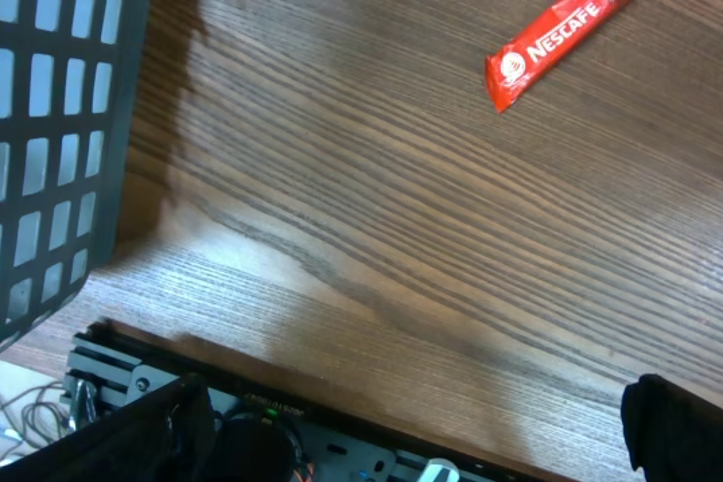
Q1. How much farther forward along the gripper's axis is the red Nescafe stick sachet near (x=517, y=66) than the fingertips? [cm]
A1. 21.9cm

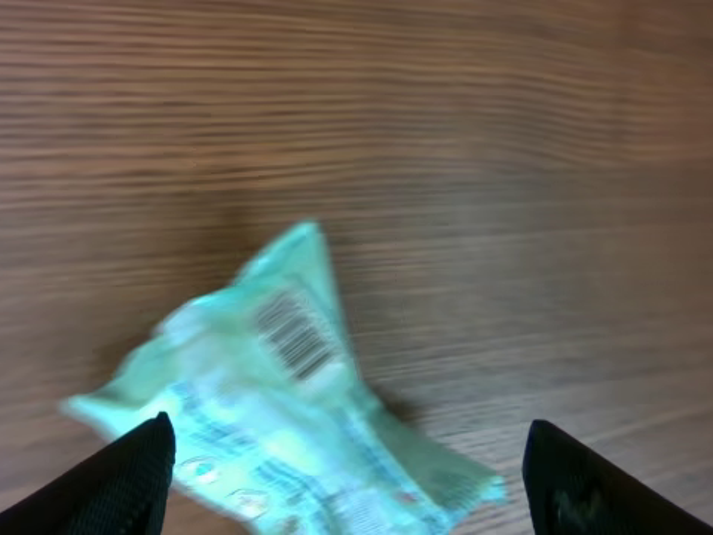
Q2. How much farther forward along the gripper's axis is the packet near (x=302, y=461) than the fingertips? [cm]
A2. 2.9cm

